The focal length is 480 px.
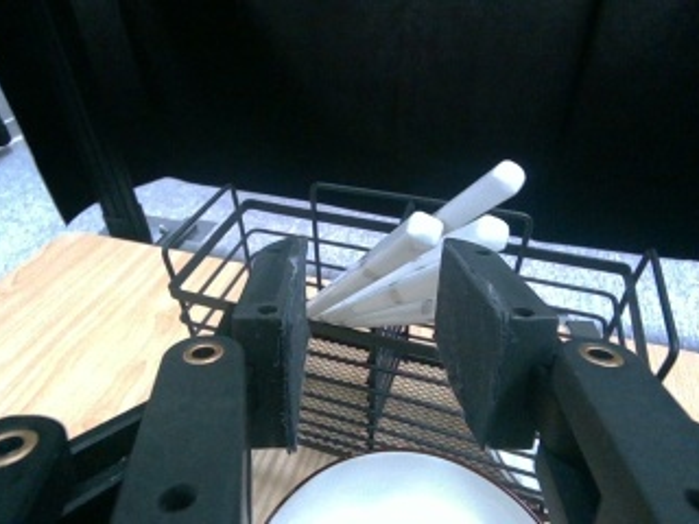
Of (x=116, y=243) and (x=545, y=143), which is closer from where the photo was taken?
(x=116, y=243)

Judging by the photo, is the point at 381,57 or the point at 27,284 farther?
the point at 381,57

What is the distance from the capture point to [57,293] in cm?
40.8

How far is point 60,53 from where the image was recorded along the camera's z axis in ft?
3.575

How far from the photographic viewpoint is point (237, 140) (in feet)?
4.350

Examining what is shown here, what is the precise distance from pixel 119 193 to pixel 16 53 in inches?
16.49

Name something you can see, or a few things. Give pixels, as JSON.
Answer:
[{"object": "basket", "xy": [195, 247]}]

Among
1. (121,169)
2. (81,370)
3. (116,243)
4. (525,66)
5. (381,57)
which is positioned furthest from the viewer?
(121,169)

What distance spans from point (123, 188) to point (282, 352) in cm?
145.9

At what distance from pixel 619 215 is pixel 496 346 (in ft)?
4.008

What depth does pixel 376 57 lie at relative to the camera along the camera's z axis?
107.4 centimetres

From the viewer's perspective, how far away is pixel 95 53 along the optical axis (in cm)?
117.3

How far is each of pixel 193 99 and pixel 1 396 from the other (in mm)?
1124

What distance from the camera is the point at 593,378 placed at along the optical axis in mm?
66

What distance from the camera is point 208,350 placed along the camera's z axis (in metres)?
0.072

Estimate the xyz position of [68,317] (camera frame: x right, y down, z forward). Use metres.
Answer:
(-0.234, 0.046, 0.384)

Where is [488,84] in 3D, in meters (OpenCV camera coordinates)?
(0.299, -0.385, 1.035)

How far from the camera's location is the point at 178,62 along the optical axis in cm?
123.3
